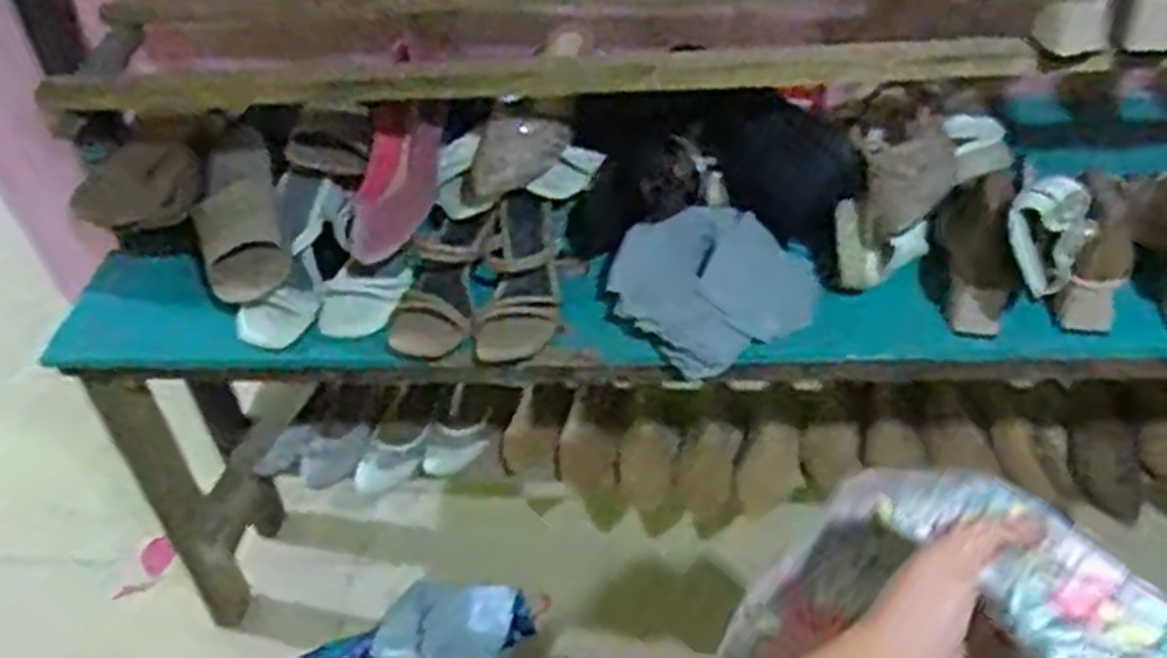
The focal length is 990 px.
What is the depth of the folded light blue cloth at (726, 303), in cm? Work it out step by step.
Endpoints: (640, 222), (770, 341)
Real size ≈ 17.9 cm
Size in the image = √((770 − 640)² + (341 − 222)²) = 176 px
Distance from the camera = focal length × real size / size in the image = 990 × 17.9 / 176 = 100.7 cm
